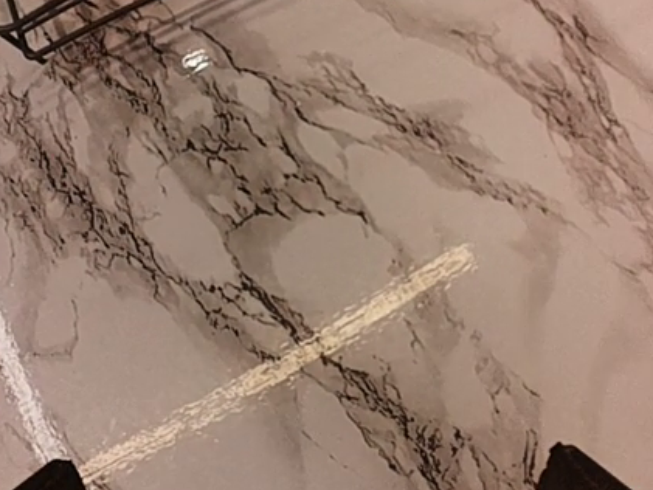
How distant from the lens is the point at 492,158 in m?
0.214

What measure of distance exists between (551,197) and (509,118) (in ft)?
0.128

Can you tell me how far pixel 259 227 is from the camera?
0.673ft

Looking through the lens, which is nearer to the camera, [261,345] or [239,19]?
[261,345]

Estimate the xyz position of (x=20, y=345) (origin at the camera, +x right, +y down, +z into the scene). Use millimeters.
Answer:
(-124, 42, 191)

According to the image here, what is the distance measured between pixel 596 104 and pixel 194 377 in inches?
8.31

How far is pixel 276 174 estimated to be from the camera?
211 millimetres

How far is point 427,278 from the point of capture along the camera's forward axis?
0.201m

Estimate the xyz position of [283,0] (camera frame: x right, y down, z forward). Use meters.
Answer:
(-0.020, -0.115, 0.234)

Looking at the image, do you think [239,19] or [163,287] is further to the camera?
[239,19]

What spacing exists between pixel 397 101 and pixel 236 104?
0.068m

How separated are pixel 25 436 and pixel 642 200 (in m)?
0.280

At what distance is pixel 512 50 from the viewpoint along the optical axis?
229 millimetres

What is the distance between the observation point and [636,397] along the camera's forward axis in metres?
0.189

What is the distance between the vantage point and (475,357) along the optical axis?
0.635 ft

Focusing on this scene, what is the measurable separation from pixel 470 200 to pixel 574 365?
0.078 meters

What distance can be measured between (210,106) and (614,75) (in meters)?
0.193

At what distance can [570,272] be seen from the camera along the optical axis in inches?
7.96

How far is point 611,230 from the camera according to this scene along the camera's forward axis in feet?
0.679

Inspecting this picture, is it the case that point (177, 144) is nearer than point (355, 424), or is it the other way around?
point (355, 424)

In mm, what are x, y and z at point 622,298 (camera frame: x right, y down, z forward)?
(124, 23, 200)
